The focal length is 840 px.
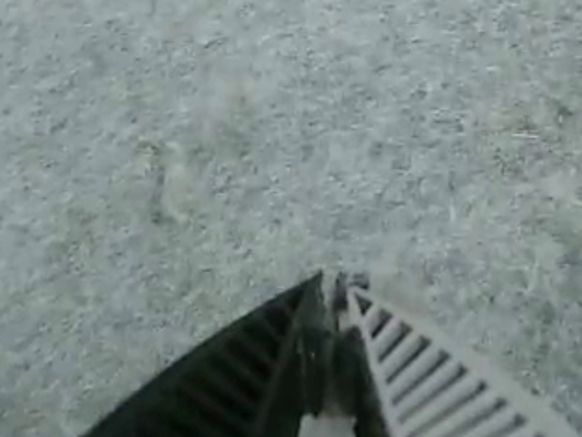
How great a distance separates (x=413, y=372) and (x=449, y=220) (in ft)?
0.521

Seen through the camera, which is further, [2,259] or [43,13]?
[43,13]

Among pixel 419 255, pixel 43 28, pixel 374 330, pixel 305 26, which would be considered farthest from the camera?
pixel 43 28

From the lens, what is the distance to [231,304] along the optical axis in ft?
0.872

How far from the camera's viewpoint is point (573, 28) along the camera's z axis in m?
0.309

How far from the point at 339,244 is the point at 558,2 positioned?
0.465ft

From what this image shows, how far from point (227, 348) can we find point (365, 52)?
237mm

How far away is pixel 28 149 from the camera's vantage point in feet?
1.161

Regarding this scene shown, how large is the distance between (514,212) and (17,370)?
0.532 ft

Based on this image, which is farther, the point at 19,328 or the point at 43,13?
the point at 43,13

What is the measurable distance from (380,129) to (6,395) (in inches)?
5.88

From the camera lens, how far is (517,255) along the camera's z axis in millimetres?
245

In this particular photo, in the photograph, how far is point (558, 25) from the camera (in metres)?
0.313

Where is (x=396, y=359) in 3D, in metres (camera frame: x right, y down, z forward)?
(0.014, 0.019, 0.112)

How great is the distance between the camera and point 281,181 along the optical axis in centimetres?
29.7

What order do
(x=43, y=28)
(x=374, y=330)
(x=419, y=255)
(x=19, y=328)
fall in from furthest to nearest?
(x=43, y=28), (x=19, y=328), (x=419, y=255), (x=374, y=330)

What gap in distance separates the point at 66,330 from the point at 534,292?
148 millimetres

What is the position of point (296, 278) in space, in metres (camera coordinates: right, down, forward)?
(0.002, 0.019, 0.264)

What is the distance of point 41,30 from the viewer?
1.365 ft

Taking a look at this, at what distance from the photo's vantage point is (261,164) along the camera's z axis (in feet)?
1.006

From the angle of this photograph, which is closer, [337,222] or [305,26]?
[337,222]

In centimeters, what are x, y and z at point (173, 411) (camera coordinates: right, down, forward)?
(-1.4, 2.3, 10.2)

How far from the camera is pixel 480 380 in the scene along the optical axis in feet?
0.344
